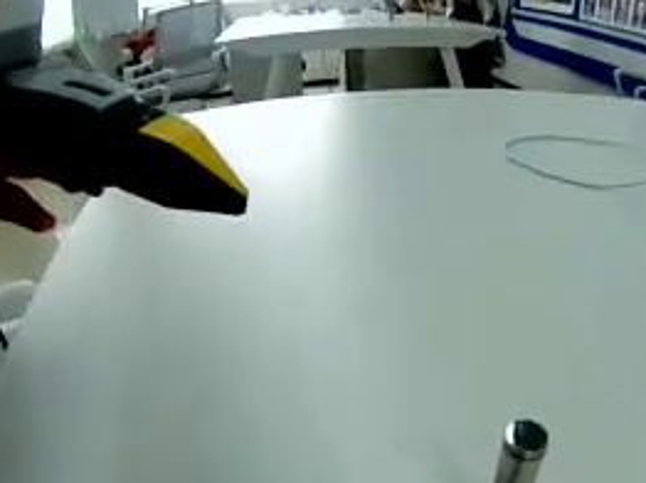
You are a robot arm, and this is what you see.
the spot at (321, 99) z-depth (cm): 72.1
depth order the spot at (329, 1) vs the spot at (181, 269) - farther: spot at (329, 1)
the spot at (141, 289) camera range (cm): 30.7
